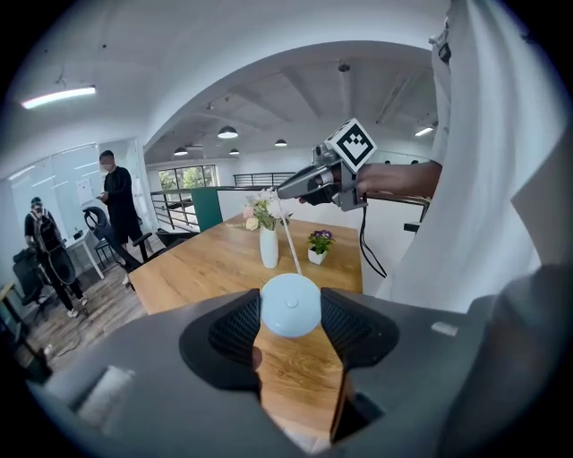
distance from camera to the small potted plant located at (320, 239)?
[A] 0.5 m [B] 1.1 m
A
Let me know the depth of the dark railing located at (273, 179).
[A] 3.7 m [B] 13.2 m [C] 25.0 m [D] 6.9 m
D
I'd like to know the width of the small potted plant located at (320, 239). Report lengths in metres.
0.1 m
